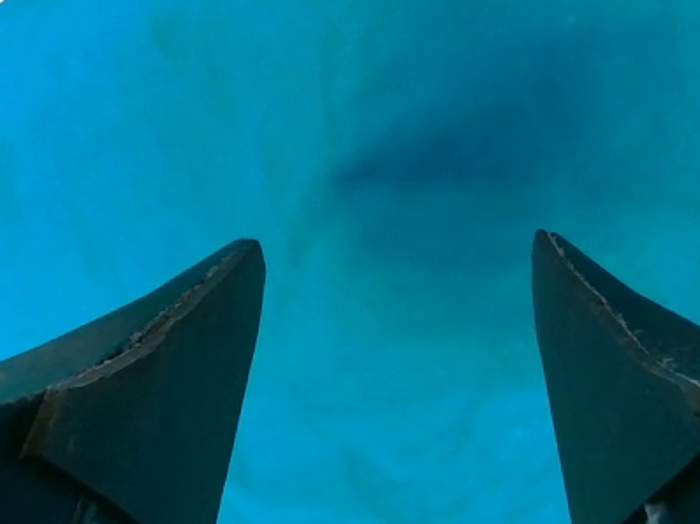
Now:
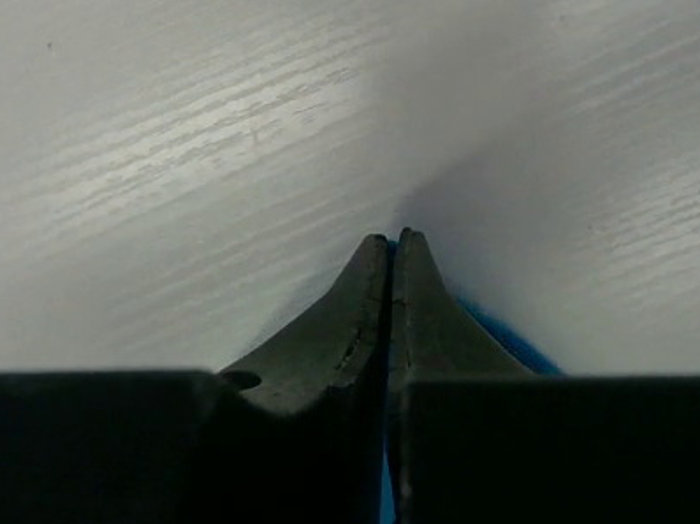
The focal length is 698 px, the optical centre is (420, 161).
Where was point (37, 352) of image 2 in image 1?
out of view
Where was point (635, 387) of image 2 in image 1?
on the gripper
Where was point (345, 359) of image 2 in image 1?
on the gripper
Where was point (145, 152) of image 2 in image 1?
out of view
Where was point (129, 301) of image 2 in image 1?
out of view
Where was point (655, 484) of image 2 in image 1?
on the gripper
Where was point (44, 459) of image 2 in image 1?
on the gripper
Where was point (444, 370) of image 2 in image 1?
on the gripper
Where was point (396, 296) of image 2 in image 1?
on the gripper
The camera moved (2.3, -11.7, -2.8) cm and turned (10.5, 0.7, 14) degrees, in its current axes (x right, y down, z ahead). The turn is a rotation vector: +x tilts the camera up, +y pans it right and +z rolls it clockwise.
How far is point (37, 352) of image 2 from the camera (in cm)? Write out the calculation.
In image 1: out of view, so can't triangulate
Estimated depth ~ 17.6 cm
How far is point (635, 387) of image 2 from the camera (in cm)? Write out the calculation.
In image 1: it moves with the camera, so can't triangulate
Estimated depth ~ 3.3 cm
